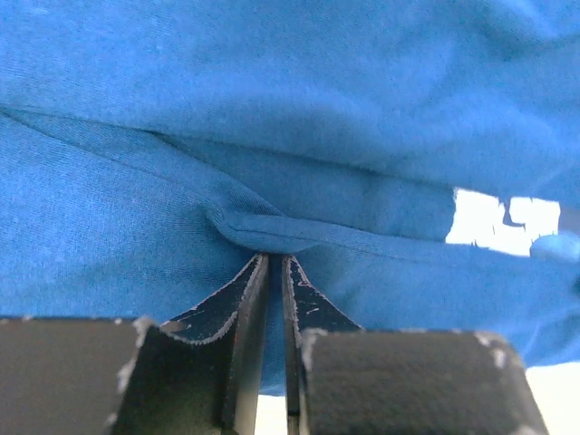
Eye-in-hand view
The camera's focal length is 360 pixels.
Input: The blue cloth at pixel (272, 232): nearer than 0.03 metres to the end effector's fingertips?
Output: Yes
